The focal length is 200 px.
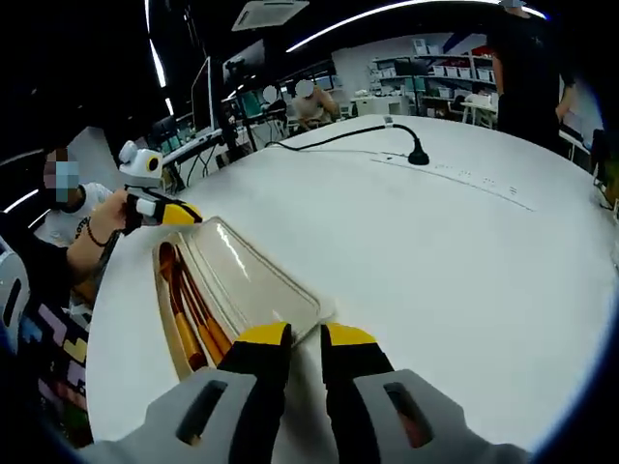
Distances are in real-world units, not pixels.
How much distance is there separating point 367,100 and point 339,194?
3178 mm

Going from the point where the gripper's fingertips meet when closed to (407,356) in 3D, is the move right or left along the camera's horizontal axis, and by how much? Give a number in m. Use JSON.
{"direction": "right", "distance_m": 0.048}

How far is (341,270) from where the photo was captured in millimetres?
161

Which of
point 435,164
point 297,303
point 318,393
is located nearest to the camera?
point 318,393

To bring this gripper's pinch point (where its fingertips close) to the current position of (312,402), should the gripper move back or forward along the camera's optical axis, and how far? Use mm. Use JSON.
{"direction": "back", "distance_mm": 44}

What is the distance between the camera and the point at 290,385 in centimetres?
9.6

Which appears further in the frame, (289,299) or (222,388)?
(289,299)

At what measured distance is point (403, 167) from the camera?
28.8 cm

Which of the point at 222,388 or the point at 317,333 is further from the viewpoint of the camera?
the point at 317,333

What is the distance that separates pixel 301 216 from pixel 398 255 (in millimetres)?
125

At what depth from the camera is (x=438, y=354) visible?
86 millimetres

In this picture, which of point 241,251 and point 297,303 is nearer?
point 297,303

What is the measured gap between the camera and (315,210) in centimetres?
24.3

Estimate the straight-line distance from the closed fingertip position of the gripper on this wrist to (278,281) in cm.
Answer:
5.3

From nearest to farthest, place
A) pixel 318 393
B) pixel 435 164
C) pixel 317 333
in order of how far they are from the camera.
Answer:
pixel 318 393 < pixel 317 333 < pixel 435 164

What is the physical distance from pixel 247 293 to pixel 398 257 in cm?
13.0

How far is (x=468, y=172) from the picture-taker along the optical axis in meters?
0.234

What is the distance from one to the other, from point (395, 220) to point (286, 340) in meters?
0.157

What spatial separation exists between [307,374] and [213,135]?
0.584 meters

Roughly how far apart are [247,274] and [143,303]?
0.150 meters

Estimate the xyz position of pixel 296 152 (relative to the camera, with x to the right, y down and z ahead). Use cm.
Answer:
(-2.7, -20.4, 49.6)

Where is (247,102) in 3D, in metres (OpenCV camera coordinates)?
(-0.528, -1.142, 1.496)

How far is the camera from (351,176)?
0.982 ft

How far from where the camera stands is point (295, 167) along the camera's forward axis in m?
0.395

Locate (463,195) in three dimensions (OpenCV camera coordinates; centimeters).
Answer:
(19.3, -4.4, 19.4)

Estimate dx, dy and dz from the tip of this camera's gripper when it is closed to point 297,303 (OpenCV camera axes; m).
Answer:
(-0.018, -0.003, 0.016)

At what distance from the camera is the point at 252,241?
22.4cm
